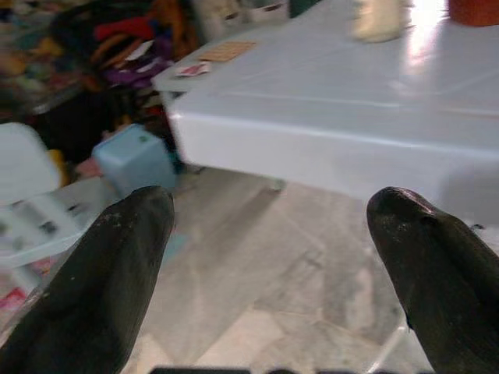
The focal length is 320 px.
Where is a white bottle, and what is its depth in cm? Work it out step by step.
Location: (380, 19)
Edge pixels: (354, 21), (404, 21)
Size in the image = 404 − 354 = 50 px
True size ≈ 3.9 cm
Depth = focal length × true size / size in the image = 320 × 3.9 / 50 = 25.0 cm
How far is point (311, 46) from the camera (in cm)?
29.6
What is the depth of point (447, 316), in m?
0.065
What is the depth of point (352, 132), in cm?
17.2
